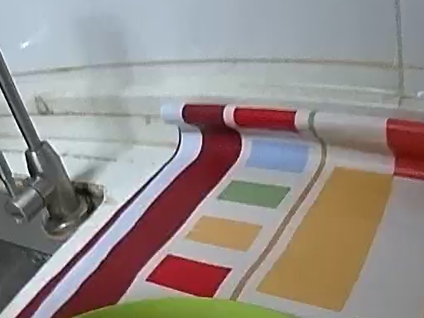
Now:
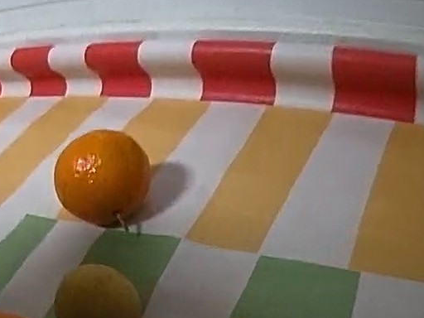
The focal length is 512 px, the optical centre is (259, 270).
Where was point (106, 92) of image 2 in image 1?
out of view
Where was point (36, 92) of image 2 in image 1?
out of view
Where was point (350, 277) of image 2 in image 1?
out of view
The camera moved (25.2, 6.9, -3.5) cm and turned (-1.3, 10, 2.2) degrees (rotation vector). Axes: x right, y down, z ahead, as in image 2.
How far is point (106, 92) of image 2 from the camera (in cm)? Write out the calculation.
Same point in image 1: out of view, so can't triangulate
Depth by eye ≈ 29.7 cm
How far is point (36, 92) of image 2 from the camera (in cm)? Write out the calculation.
Same point in image 1: out of view, so can't triangulate
Depth by eye ≈ 31.5 cm
